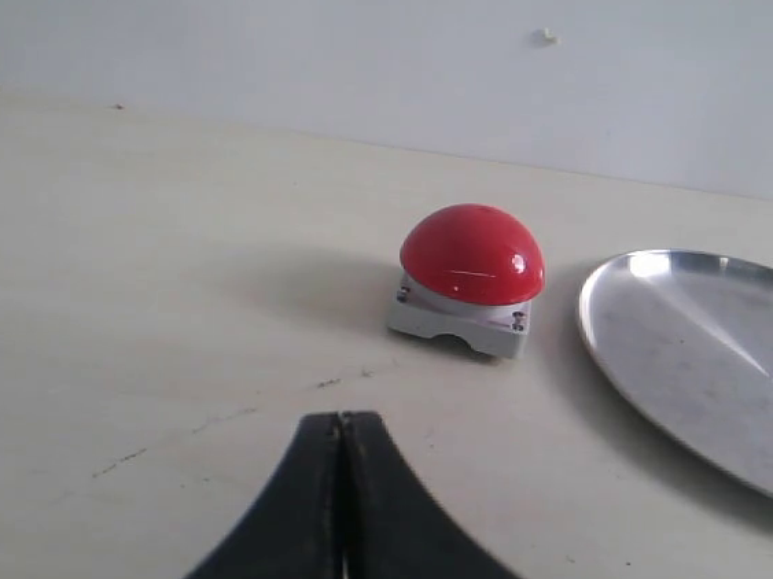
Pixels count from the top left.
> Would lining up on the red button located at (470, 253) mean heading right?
Yes.
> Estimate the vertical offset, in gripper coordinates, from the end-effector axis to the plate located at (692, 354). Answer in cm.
13.3 cm down.
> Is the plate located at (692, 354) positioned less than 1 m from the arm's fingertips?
Yes.
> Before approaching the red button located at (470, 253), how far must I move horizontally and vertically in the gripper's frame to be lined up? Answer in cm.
8.3 cm to the right / 5.5 cm down.
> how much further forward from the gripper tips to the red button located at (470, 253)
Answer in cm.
About 29.0 cm.
